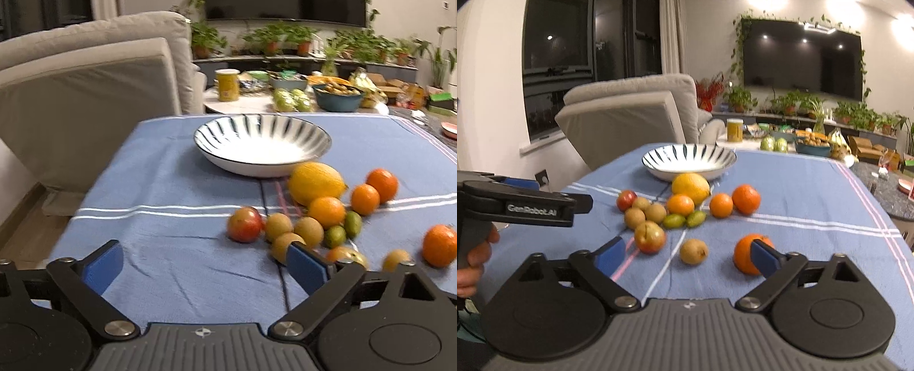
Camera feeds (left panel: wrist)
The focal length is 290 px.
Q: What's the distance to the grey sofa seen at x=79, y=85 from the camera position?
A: roughly 0.556 m
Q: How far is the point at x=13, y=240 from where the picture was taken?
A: roughly 1.010 m
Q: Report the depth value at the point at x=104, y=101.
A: roughly 0.606 m
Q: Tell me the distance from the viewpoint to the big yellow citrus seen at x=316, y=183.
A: roughly 0.279 m
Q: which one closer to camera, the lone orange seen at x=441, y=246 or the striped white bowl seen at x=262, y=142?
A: the lone orange
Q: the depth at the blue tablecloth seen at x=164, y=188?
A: roughly 0.333 m
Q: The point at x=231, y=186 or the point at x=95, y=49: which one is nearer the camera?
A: the point at x=231, y=186
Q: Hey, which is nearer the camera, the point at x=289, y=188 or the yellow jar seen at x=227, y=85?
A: the point at x=289, y=188
